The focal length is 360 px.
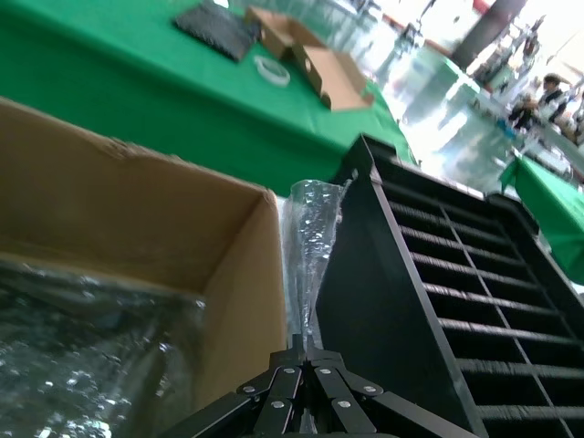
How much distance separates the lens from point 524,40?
6004 millimetres

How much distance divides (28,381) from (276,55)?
0.951 metres

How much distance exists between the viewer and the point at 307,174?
34.58 inches

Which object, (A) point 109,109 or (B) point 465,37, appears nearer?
(A) point 109,109

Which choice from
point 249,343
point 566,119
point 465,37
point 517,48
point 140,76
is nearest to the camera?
point 249,343

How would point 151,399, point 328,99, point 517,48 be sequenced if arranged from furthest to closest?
point 517,48 > point 328,99 > point 151,399

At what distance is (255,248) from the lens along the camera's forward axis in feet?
0.879

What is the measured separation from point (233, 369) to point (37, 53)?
2.279 feet

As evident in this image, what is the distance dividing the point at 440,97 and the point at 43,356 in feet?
20.062

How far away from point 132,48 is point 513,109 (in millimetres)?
6400

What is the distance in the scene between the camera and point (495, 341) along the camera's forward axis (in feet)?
1.205

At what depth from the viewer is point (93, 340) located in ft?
0.877

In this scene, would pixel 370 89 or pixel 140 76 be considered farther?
pixel 370 89

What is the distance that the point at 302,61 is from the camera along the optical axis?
967 mm

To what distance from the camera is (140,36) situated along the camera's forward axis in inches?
28.02

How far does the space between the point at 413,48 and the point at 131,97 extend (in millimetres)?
7414

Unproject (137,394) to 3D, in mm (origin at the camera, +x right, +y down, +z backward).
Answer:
(-112, 130, -260)

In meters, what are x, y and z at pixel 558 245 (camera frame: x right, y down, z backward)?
(1.064, 0.109, -1.398)

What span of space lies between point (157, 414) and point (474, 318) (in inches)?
13.03

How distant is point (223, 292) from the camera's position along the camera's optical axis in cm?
30.2

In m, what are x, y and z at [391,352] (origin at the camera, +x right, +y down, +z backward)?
(0.089, 0.119, -0.314)

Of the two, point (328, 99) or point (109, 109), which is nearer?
point (109, 109)

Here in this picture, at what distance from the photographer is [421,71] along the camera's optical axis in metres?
6.007
